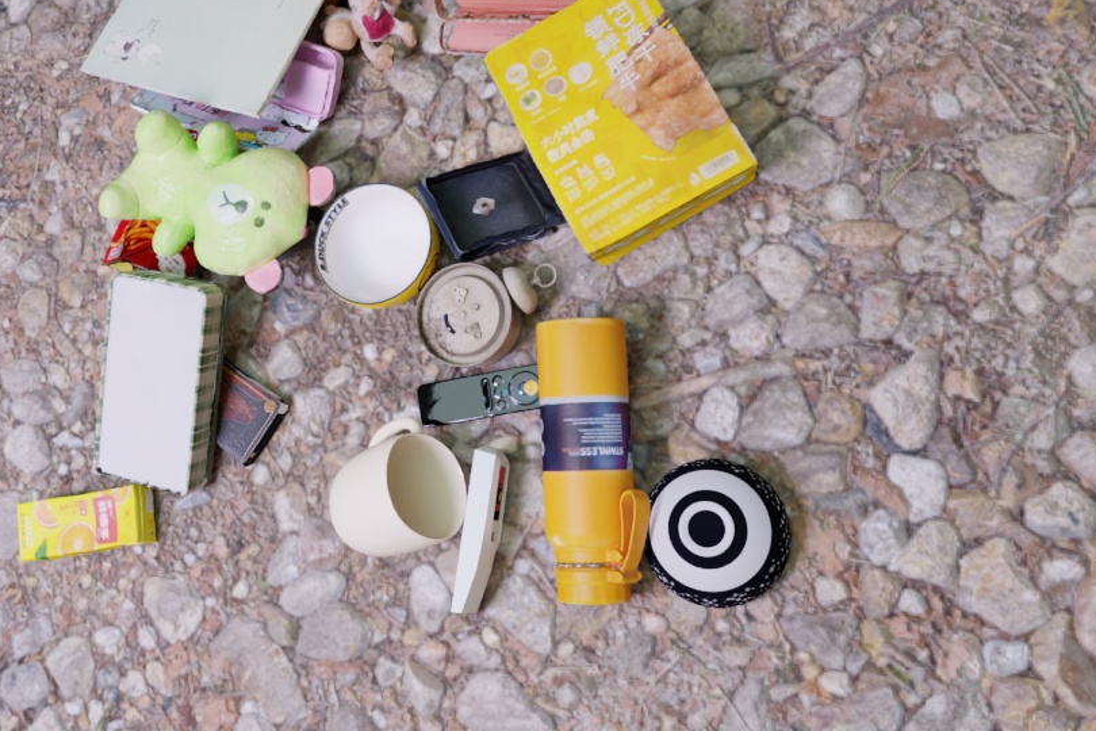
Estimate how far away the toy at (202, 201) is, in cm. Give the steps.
Opposite edges: (138, 121), (326, 204)
Actual size ≈ 19.6 cm
Size in the image = √((326 - 138)² + (204 - 121)²) = 206 px
Focal length ≈ 1240 px
Distance = focal length · actual size / size in the image = 1240 · 19.6 / 206 = 118.0 cm
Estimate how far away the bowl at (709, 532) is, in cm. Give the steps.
Opposite edges: (718, 459), (718, 607)
Actual size ≈ 12.0 cm
Size in the image = 607 - 459 = 148 px
Distance = focal length · actual size / size in the image = 1240 · 12.0 / 148 = 100.5 cm
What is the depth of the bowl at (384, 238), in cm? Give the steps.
Opposite edges: (313, 242), (439, 242)
Actual size ≈ 11.8 cm
Size in the image = 439 - 313 = 126 px
Distance = focal length · actual size / size in the image = 1240 · 11.8 / 126 = 116.1 cm
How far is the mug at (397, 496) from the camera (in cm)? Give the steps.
Opposite edges: (328, 488), (467, 488)
Actual size ≈ 12.2 cm
Size in the image = 467 - 328 = 139 px
Distance = focal length · actual size / size in the image = 1240 · 12.2 / 139 = 108.8 cm
